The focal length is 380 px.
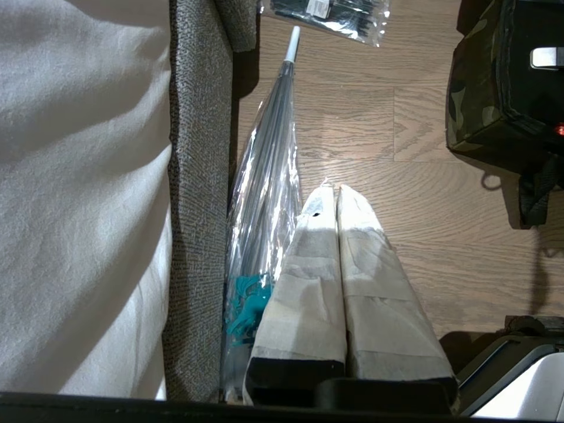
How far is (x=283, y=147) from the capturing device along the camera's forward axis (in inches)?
24.88

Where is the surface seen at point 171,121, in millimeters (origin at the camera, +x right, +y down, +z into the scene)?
(-94, -76, 332)

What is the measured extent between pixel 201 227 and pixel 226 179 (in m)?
0.137

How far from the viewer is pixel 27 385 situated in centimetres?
15.4

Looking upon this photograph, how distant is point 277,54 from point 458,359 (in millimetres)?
598

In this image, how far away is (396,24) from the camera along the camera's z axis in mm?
665

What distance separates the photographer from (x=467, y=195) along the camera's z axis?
0.625m

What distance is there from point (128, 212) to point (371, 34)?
586mm

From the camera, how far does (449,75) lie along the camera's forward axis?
650 mm

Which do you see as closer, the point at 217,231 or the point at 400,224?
the point at 217,231

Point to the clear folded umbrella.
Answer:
[268, 176]

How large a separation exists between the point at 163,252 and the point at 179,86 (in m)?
0.148

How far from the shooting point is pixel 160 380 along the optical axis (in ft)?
0.938

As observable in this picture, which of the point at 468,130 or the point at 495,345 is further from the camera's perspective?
the point at 468,130

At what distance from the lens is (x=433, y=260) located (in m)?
0.620

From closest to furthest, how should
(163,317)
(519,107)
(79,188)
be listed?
(79,188), (163,317), (519,107)

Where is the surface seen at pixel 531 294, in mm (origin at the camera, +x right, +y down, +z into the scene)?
(407, 136, 602)

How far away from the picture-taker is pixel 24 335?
15.1 cm
